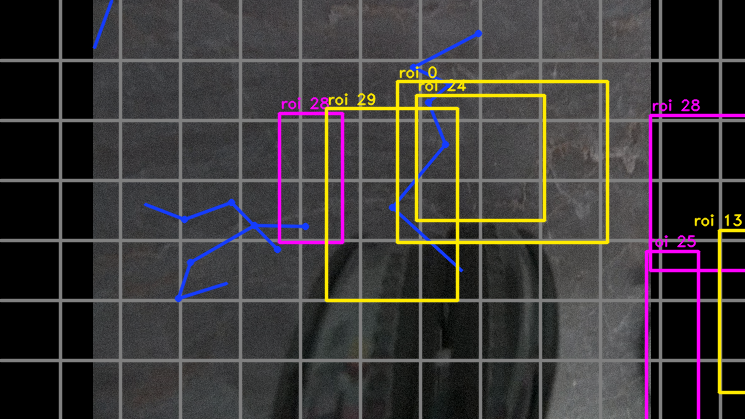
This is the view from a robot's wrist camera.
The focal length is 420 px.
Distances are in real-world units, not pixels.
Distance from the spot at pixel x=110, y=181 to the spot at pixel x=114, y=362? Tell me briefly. About 4.6 centimetres apart.
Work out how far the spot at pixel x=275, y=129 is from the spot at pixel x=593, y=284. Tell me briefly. Best guess: 11.5 centimetres.
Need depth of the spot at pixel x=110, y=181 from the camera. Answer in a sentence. The camera is 14.2 centimetres from the spot at pixel x=110, y=181.
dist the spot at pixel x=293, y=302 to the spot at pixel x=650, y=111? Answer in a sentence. I get 13.7 centimetres.
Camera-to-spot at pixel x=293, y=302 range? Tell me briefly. Approximately 14.0 centimetres.
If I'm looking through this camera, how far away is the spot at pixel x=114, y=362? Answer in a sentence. Its depth is about 14.2 centimetres.
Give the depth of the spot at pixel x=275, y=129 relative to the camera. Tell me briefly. About 14.0 centimetres from the camera.
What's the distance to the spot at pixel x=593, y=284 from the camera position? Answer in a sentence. I'd say 13.5 centimetres.
